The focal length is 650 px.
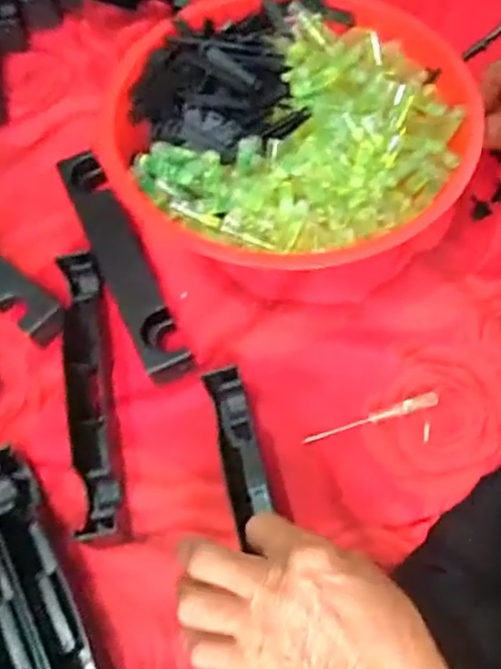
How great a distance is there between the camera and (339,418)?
16.23 inches

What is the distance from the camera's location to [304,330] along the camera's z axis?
442 mm

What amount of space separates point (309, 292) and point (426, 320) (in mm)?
83

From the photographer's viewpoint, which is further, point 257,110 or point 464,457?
point 257,110

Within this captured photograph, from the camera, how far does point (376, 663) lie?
0.920 ft

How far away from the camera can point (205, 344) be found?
452mm

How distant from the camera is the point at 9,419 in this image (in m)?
0.449

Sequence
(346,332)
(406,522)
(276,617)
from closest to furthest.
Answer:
(276,617) < (406,522) < (346,332)

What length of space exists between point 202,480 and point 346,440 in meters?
0.093

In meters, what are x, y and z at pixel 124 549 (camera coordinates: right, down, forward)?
(-0.071, 0.128, 0.394)

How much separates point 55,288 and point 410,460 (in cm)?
26.9

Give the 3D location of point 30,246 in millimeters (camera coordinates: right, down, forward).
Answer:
(-153, -61, 508)

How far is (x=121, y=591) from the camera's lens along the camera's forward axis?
1.257 ft

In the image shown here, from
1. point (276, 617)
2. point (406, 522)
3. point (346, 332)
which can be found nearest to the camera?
point (276, 617)

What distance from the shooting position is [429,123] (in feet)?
1.499

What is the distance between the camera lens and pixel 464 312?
440 millimetres

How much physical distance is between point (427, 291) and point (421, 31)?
195 millimetres

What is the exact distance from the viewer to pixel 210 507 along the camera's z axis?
0.400 metres

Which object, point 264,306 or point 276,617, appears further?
point 264,306

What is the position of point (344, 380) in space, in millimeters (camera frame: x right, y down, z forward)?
(64, 31, 423)

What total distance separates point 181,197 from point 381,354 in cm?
16.4

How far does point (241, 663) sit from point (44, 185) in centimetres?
38.4
